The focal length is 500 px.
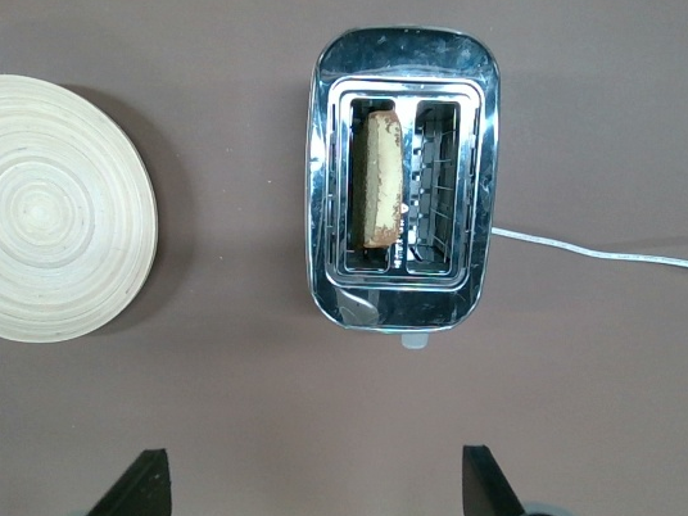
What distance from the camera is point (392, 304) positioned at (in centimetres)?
42.0

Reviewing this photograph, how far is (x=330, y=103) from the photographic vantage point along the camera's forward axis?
1.304 feet

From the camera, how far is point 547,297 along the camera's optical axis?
0.598m

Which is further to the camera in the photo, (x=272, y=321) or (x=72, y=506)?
(x=72, y=506)

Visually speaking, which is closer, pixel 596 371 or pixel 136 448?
pixel 596 371

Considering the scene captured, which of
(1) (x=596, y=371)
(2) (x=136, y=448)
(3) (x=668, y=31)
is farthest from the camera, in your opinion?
(2) (x=136, y=448)

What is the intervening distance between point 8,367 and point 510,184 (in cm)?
67.4

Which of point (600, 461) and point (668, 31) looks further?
point (600, 461)

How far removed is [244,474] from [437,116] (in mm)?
513

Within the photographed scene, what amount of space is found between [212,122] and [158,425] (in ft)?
1.291

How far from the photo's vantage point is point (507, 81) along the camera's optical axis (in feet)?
1.833

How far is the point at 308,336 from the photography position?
61.8 cm

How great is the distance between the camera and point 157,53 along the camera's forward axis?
0.569 metres

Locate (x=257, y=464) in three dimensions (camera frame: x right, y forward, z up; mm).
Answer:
(-115, 650, -274)

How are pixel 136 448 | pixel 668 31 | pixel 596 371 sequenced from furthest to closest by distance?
pixel 136 448, pixel 596 371, pixel 668 31

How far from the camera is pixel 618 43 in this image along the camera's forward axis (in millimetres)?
548

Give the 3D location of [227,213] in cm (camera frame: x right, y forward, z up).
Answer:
(-13.9, 59.7, 5.2)

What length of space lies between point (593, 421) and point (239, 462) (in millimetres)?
465

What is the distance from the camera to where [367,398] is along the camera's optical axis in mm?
629

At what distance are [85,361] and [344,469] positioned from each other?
365 mm

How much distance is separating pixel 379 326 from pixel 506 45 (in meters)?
0.353

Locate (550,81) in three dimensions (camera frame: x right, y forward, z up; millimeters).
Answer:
(230, 557, 197)

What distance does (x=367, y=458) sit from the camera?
0.643m
